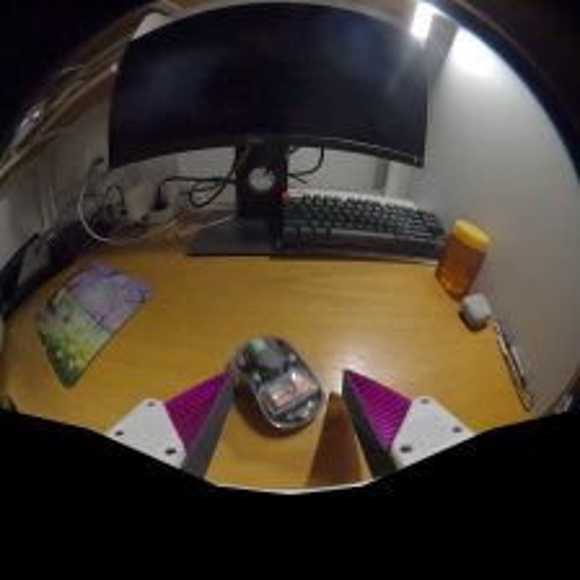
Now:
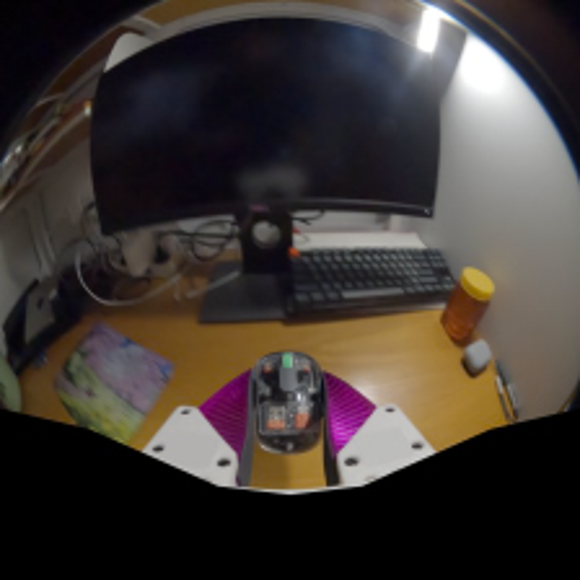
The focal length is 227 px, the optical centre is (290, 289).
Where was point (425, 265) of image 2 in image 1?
[419, 221]
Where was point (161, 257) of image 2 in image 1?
[160, 205]
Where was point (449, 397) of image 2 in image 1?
[447, 345]
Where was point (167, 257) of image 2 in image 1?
[165, 206]
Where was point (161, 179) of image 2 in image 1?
[171, 117]
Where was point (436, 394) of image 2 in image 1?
[432, 339]
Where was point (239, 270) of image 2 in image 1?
[233, 214]
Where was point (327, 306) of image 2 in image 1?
[315, 241]
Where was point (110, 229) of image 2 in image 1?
[118, 163]
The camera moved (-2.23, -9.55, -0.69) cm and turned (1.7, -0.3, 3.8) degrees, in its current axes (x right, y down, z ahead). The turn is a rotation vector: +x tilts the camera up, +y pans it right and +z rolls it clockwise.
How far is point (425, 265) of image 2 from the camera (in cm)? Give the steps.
Match in image 1: (419, 221)
Lens distortion: too large to triangulate
Estimated depth ≈ 41.7 cm
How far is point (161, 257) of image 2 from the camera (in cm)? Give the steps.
Match in image 1: (160, 205)
Lens distortion: too large to triangulate
Estimated depth ≈ 48.5 cm
